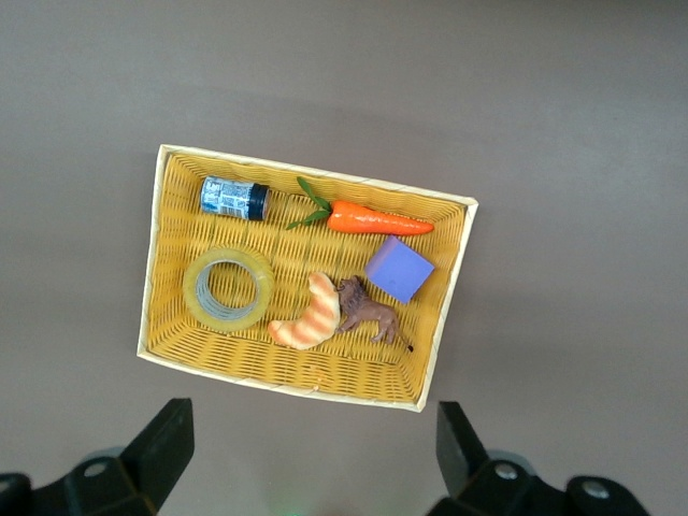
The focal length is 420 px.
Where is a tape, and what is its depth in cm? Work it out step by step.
Pixel: (220, 317)
Opposite edges: (183, 290), (272, 290)
Apparent size = 272 − 183 = 89 px
True size ≈ 11.4 cm
Depth = focal length × true size / apparent size = 420 × 11.4 / 89 = 53.8 cm
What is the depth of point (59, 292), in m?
0.584
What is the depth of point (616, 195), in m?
0.575
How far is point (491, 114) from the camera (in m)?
0.552
